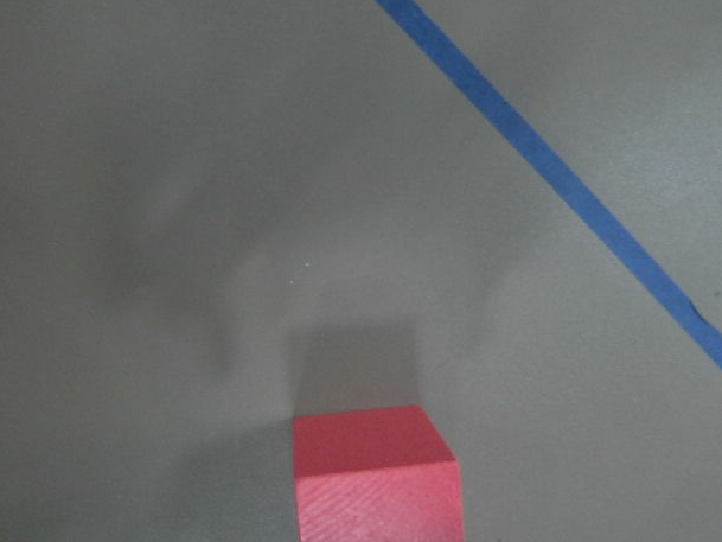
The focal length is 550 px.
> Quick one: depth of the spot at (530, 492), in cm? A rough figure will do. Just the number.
22
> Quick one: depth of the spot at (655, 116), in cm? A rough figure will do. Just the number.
21
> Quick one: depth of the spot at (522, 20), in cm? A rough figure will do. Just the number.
20
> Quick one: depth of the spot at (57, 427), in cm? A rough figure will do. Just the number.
20
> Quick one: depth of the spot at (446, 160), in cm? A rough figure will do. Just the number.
21
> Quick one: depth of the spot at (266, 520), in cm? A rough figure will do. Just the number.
21
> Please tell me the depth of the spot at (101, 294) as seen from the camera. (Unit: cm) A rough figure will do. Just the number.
19
